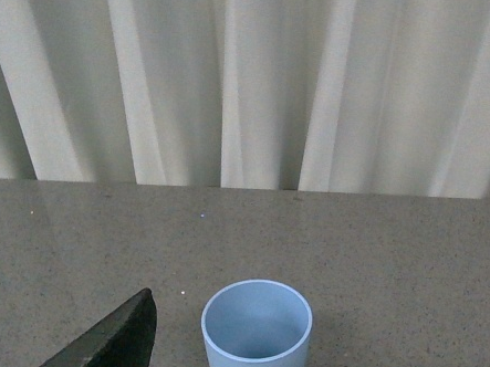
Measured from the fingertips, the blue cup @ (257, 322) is 28 cm away.
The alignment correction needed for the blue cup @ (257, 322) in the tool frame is 4 cm left and 19 cm down.
